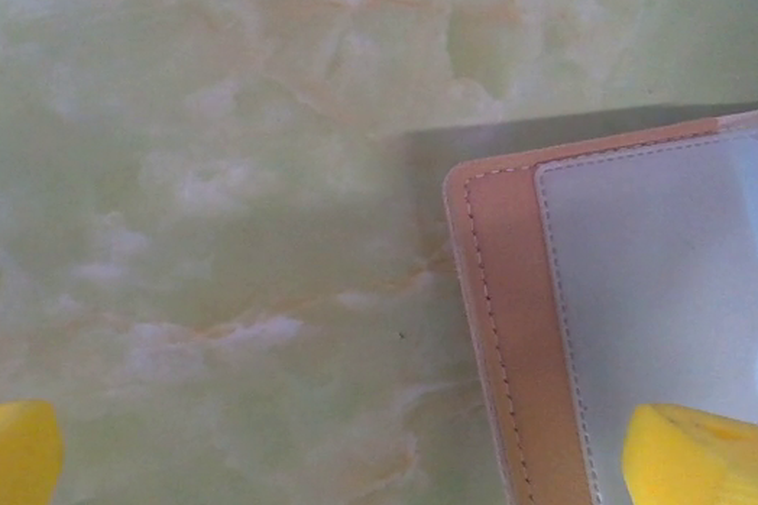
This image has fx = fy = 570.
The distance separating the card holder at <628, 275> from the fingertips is six centimetres.
